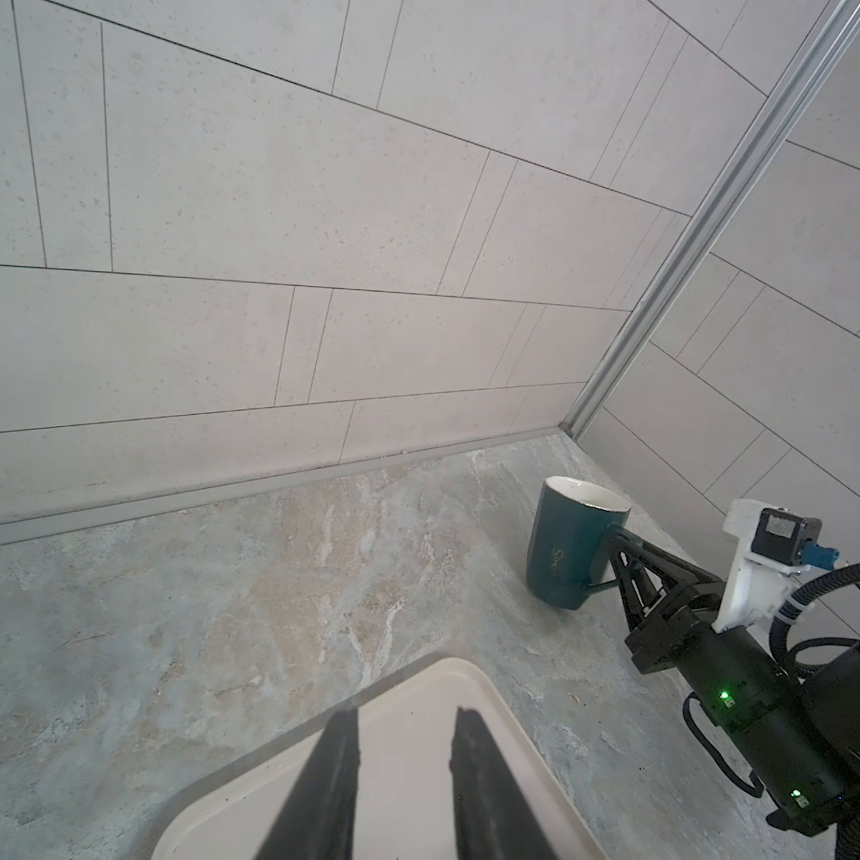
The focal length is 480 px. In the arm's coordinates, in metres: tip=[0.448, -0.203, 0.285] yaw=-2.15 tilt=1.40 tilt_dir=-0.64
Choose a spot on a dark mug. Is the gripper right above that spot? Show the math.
Dark mug: at (582, 512)
Going straight down, the gripper lands: below the picture
Error right in the picture ≈ 0.231 m
Error up in the picture ≈ 0.285 m
Picture right, in the arm's axes = (cos(yaw), sin(yaw)) = (cos(-2.15), sin(-2.15)) = (-0.547, -0.837)
Picture up, in the arm's axes = (-sin(yaw), cos(yaw)) = (0.837, -0.547)
Move = error right * picture right + error up * picture up = 0.231 * (-0.547, -0.837) + 0.285 * (0.837, -0.547) = (0.112, -0.349) m
New position = tip + move = (0.448, -0.203) + (0.112, -0.349) = (0.560, -0.552) m
Length of the move = sqrt(0.112^2 + (-0.349)^2) = 0.367 m
Lined up (within 0.02 m)? 0.367 >= 0.02, so no
